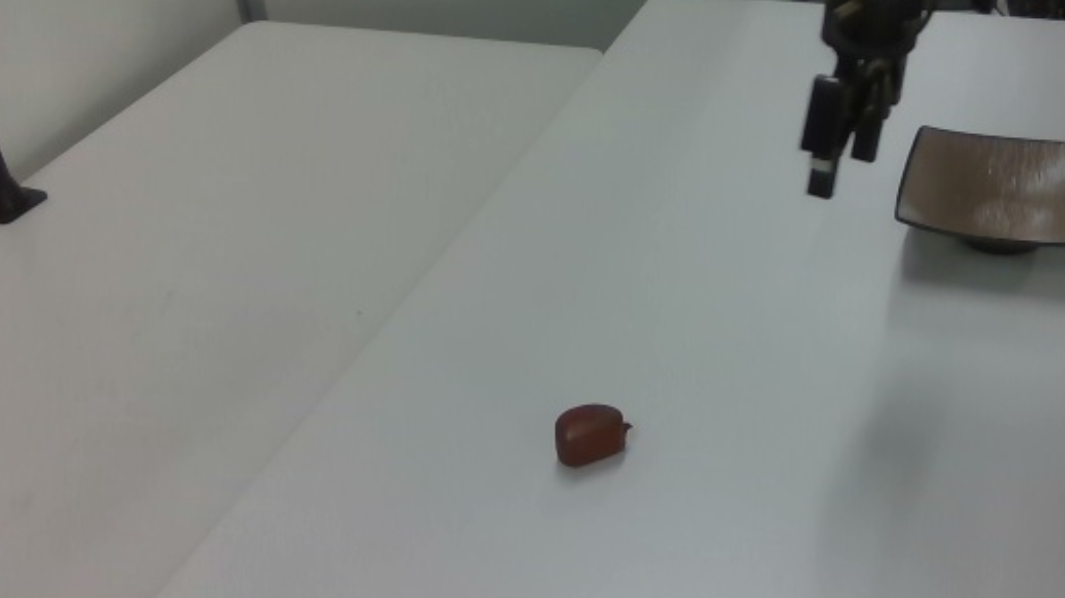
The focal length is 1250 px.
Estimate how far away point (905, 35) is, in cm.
95.8
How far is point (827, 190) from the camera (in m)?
1.010
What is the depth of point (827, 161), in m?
0.991
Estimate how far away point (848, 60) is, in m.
0.966
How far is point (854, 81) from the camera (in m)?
0.969
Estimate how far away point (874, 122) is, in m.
1.064
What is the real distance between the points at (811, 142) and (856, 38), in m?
0.085
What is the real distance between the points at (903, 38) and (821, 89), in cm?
7.5
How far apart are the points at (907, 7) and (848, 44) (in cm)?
5.1
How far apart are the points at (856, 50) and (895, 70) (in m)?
0.104
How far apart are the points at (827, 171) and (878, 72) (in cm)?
9.2
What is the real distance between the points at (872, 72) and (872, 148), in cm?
9.5
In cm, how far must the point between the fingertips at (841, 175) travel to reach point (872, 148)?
4.5
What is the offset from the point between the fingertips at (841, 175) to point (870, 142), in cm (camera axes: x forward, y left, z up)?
2.0, -2.9, 3.1
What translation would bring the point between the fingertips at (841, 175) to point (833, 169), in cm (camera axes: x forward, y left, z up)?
-5.4, 1.8, -0.2
